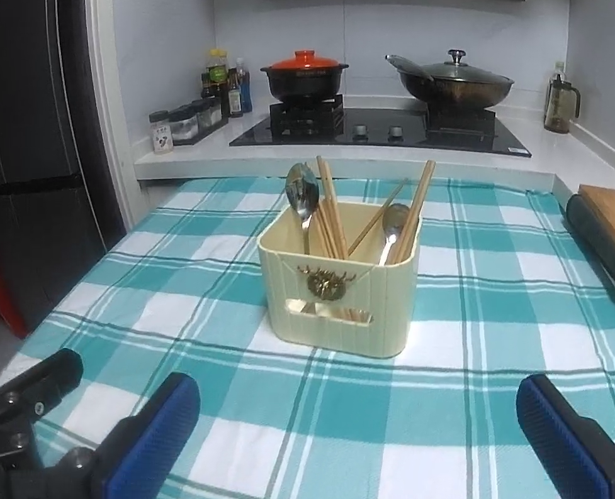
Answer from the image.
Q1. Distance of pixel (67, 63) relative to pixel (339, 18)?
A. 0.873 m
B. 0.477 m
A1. A.

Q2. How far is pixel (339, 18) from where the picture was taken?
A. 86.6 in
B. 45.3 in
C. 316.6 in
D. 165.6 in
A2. B.

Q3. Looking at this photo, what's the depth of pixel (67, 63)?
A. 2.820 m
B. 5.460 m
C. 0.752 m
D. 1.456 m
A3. C.

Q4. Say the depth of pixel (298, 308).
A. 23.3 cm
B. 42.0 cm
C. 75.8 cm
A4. B.

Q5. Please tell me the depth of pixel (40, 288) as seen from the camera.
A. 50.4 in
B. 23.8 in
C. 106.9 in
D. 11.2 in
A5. A.

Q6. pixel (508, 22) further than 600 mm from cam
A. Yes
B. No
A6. A.

